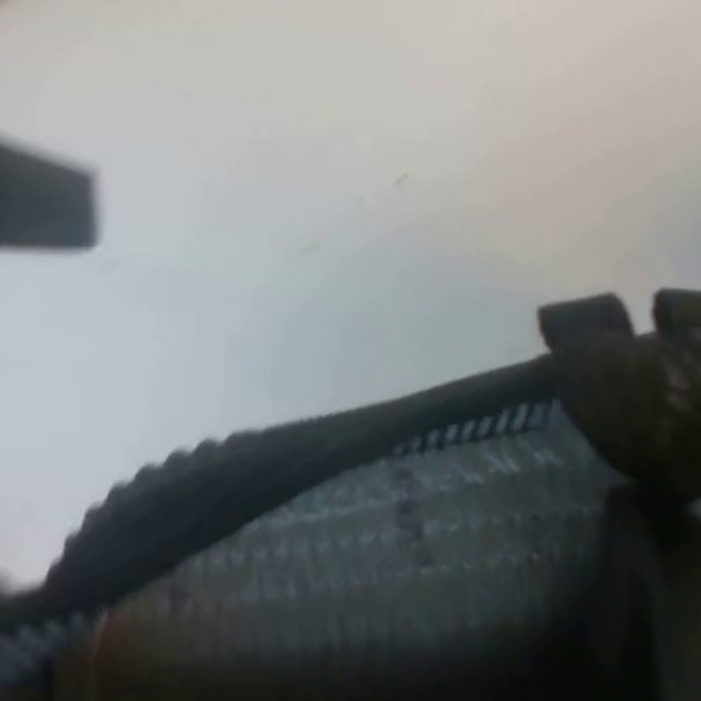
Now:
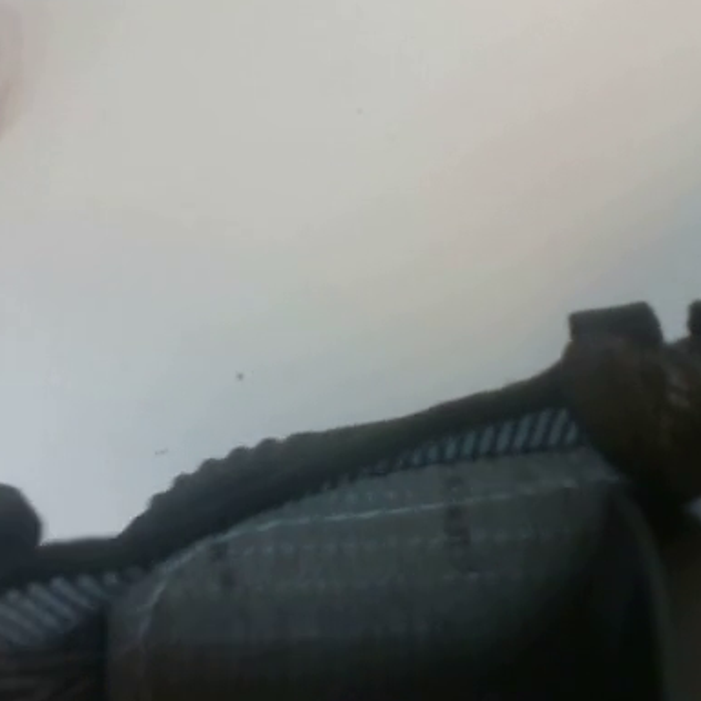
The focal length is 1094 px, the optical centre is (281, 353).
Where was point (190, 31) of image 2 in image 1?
out of view
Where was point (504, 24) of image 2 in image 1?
out of view
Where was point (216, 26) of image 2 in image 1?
out of view
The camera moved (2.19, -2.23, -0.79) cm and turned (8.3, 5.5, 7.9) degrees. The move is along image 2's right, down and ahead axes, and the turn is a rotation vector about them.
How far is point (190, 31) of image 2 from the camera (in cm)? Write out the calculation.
Match in image 1: out of view, so can't triangulate
Depth ≈ 65.7 cm
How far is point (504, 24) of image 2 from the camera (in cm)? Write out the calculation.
Match in image 1: out of view, so can't triangulate
Depth ≈ 56.1 cm
